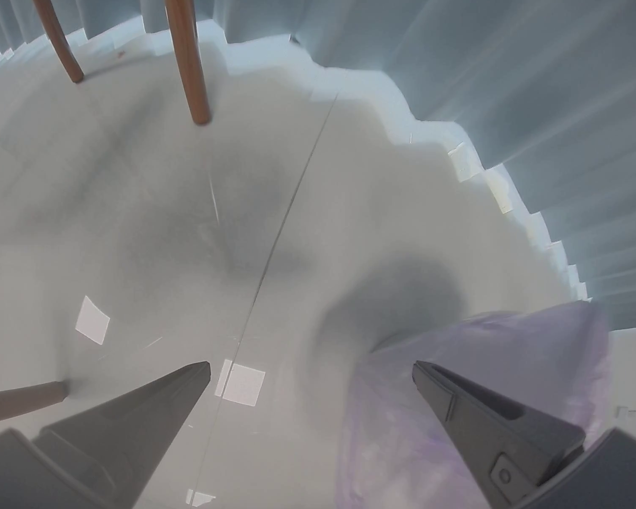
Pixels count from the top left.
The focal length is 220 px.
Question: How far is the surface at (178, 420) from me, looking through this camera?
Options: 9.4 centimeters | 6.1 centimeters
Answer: 6.1 centimeters

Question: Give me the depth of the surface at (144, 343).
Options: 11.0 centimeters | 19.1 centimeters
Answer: 19.1 centimeters

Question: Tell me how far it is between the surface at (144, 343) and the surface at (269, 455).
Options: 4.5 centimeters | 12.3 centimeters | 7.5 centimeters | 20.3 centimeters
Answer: 20.3 centimeters

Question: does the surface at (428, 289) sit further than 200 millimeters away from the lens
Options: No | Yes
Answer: Yes

